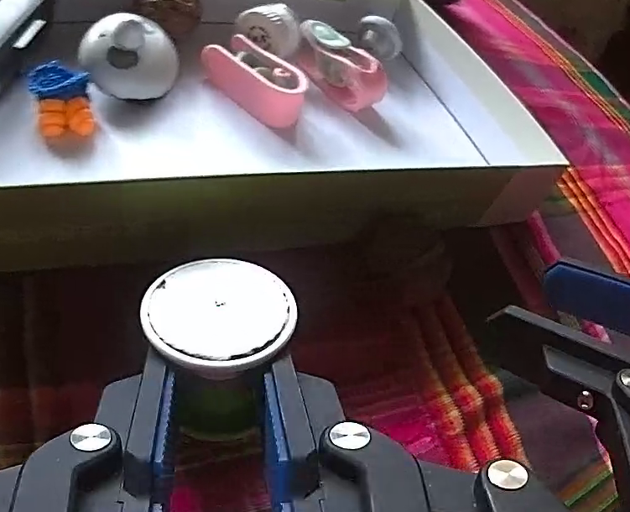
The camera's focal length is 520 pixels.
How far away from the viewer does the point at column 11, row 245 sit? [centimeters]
11.8 cm.
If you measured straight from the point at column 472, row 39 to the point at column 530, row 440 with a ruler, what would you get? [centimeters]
Looks like 28.6 cm.
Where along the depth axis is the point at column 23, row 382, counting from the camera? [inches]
4.5 in or so.
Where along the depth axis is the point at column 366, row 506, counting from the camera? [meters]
Close to 0.070 m.
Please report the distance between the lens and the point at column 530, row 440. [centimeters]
15.4 cm from the camera.
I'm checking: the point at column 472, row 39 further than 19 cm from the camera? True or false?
True
